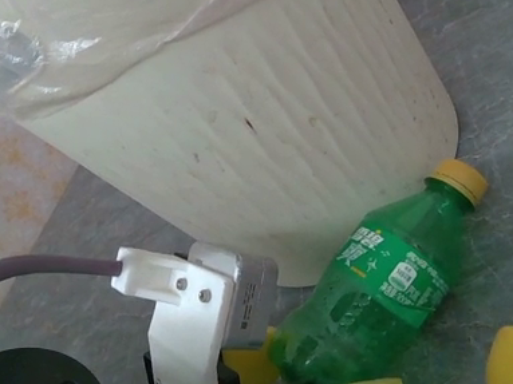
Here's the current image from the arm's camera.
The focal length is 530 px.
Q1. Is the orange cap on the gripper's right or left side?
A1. right

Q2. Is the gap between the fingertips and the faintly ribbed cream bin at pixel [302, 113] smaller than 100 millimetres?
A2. no

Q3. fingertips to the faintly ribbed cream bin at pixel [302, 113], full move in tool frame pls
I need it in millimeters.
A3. 40 millimetres to the right / 28 millimetres down / 188 millimetres forward

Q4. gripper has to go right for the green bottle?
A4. yes

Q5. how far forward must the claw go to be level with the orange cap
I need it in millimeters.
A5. 199 millimetres

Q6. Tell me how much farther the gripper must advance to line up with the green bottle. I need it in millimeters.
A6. 153 millimetres

